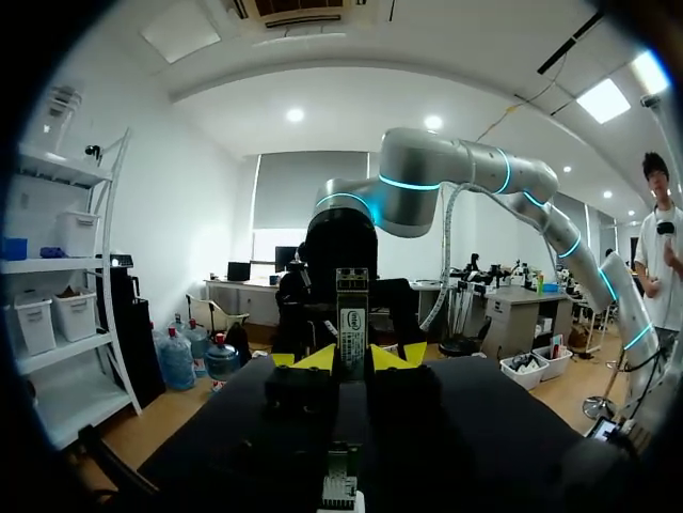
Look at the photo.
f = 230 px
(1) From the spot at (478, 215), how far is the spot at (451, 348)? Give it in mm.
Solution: 2158 mm.
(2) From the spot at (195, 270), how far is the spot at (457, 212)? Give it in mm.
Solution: 3439 mm.
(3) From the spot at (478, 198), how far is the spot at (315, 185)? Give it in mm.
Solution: 2360 mm.
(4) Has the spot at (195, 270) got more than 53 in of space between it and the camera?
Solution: Yes.
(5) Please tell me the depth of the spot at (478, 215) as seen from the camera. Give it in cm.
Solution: 279.5 cm.
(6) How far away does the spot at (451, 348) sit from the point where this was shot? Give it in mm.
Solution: 1443 mm.
